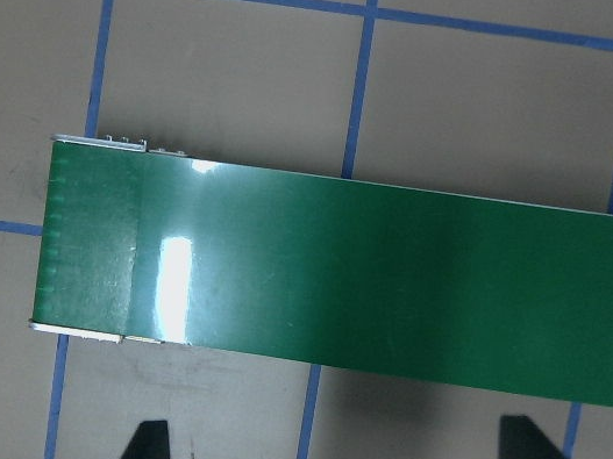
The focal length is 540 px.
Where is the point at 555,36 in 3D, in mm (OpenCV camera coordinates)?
(222, -172, 485)

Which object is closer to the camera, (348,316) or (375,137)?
(348,316)

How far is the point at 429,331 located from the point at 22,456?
0.41 metres

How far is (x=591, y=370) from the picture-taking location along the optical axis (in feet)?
1.40

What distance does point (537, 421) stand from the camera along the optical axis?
0.50m

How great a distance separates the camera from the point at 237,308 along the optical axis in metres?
0.43

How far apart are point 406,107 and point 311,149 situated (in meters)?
0.09

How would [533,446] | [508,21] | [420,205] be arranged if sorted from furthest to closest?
[508,21]
[420,205]
[533,446]

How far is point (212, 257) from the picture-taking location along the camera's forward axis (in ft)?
1.40

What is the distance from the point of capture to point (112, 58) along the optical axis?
0.49m

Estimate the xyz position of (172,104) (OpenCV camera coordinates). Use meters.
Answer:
(-0.124, -0.116, 0.495)

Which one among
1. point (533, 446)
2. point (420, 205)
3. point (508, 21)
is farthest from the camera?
point (508, 21)

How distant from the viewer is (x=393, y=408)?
50.2 centimetres

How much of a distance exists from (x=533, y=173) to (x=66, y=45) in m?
0.44

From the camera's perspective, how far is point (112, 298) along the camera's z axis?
431 mm

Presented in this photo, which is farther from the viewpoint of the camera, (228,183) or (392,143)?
(392,143)

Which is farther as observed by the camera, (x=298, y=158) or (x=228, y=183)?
(x=298, y=158)

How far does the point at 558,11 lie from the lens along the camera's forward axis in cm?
48.4

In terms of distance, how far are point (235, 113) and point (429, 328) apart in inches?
10.05

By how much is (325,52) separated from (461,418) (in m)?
0.36

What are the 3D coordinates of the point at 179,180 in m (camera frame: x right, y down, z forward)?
(-0.101, -0.039, 0.425)

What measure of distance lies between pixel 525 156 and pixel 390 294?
0.19 m

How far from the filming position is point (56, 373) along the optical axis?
0.51m
